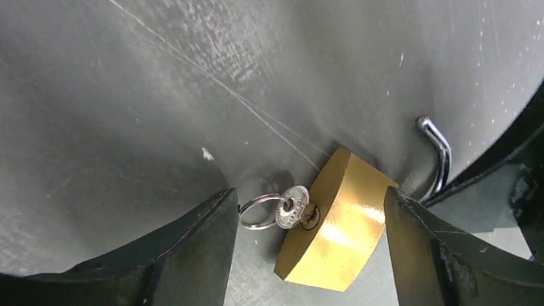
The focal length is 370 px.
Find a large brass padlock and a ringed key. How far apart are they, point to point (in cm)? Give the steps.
Large brass padlock: at (334, 230), depth ≈ 17.3 cm
Ringed key: at (295, 207), depth ≈ 16.7 cm
Difference in the image plane ≈ 2.2 cm
Depth difference = 17.3 - 16.7 = 0.6 cm
Straight-line distance = √(difference in the image plane² + depth difference²) = √(2.2² + 0.6²) = 2.3 cm
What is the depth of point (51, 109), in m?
0.11
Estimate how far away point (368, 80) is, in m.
0.18
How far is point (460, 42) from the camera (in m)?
0.22
